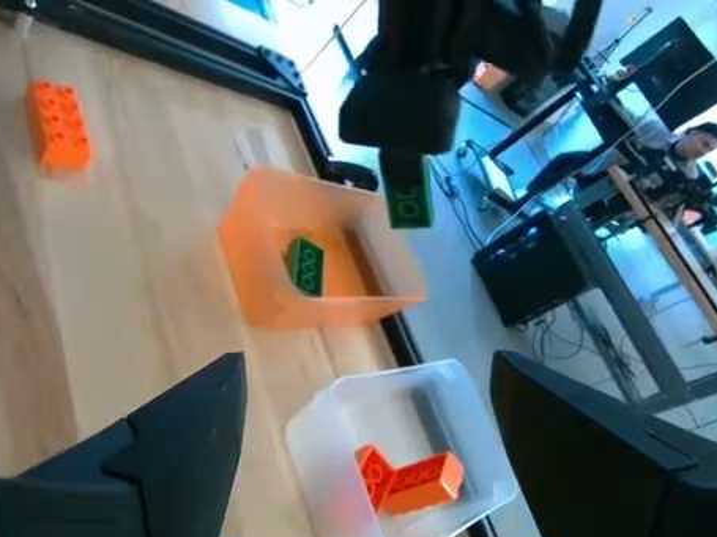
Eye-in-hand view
The red-orange block seen at (430, 479): how long? Give it in inches. Leave out the unit.
2.4
